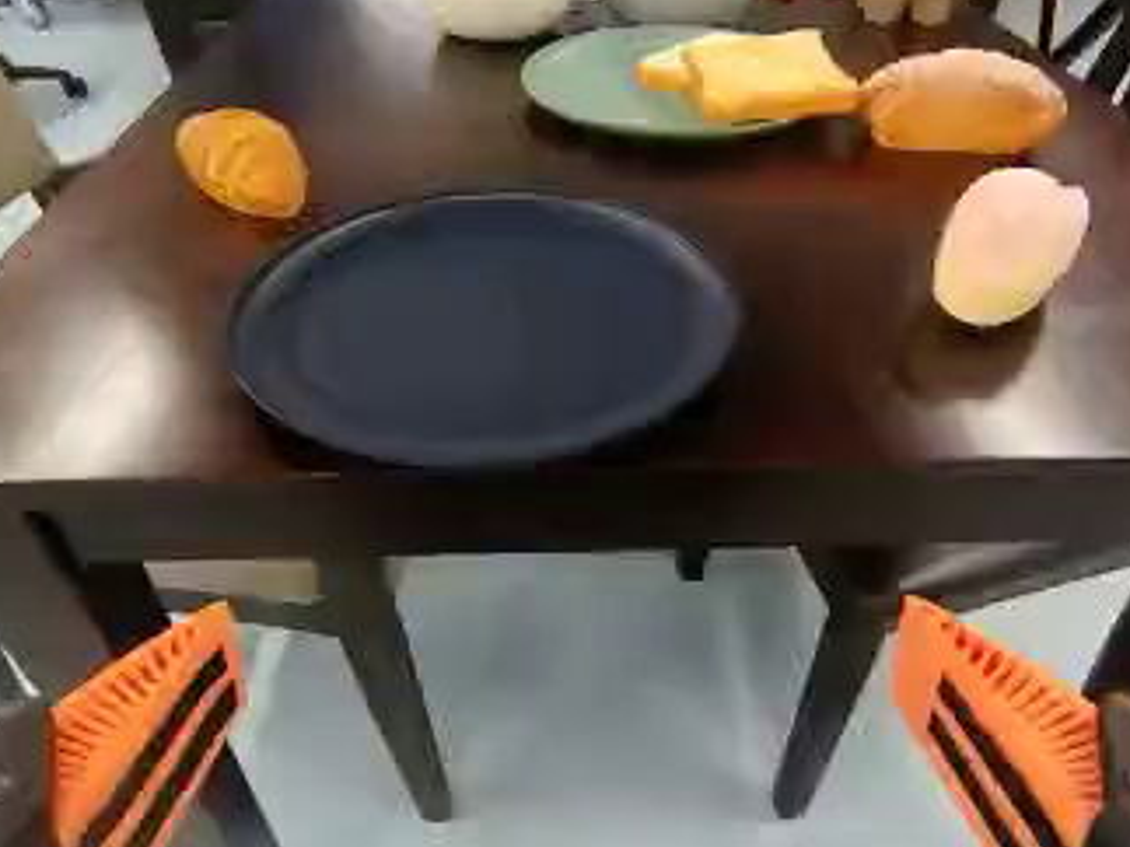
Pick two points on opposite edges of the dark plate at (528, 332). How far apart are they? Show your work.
Physical size ≈ 24.0 cm
Edge pixels: (232, 332), (739, 332)
Size in pixels = 739 - 232 = 507 px
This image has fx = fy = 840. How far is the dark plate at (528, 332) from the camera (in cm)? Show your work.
Depth = focal length * physical size / size in pixels = 840 * 24.0 / 507 = 39.8 cm
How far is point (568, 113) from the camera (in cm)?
63.0
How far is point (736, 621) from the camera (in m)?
1.17
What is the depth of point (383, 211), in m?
0.49
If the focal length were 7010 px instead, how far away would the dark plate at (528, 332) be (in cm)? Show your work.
Depth = focal length * physical size / size in pixels = 7010 * 24.0 / 507 = 331.8 cm
